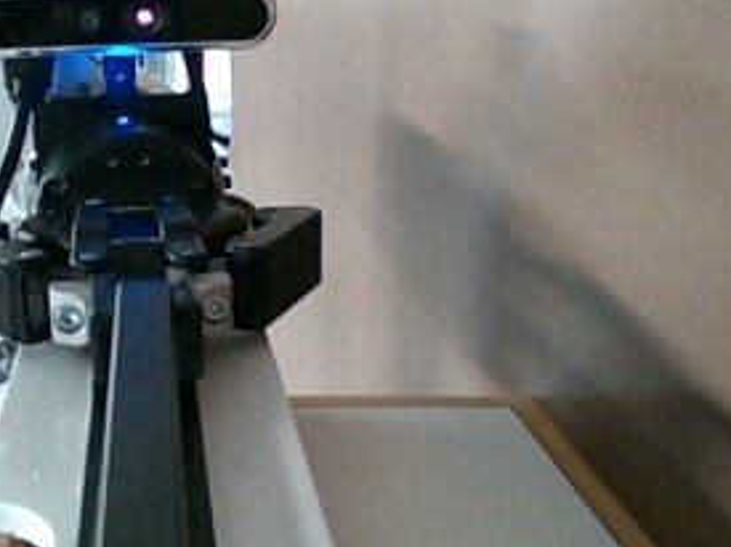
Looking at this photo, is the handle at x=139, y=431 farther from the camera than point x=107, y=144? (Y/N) N
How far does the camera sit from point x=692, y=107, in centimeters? 33.3cm
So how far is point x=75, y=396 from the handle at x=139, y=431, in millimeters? 74mm
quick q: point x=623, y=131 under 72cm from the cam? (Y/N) Y
